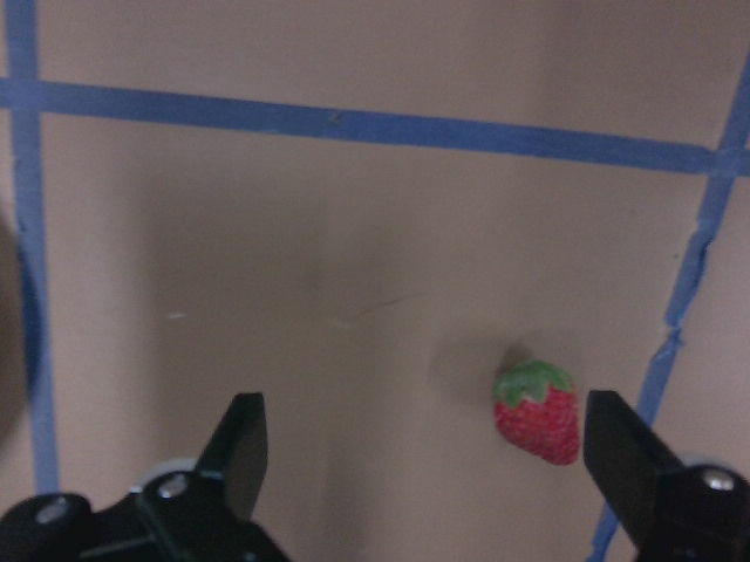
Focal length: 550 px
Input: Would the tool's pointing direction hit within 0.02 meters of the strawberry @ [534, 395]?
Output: no
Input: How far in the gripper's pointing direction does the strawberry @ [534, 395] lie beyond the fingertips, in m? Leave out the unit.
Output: 0.029
